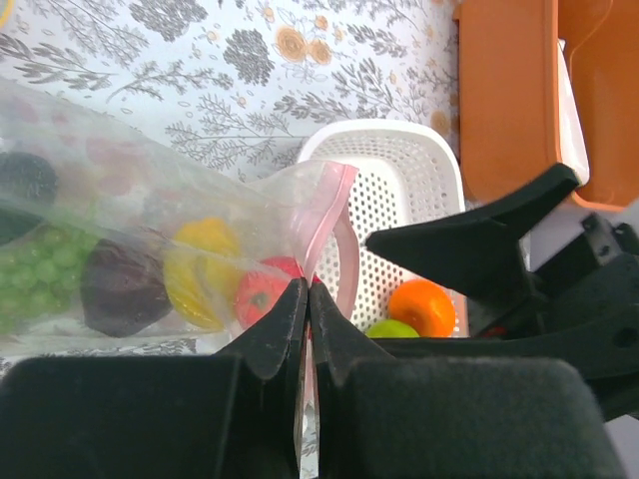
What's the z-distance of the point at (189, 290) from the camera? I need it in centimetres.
34.0
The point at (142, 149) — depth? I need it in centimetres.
36.1
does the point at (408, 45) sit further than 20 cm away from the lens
Yes
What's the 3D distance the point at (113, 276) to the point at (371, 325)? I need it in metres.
0.321
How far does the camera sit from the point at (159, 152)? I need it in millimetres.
370
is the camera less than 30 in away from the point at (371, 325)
Yes
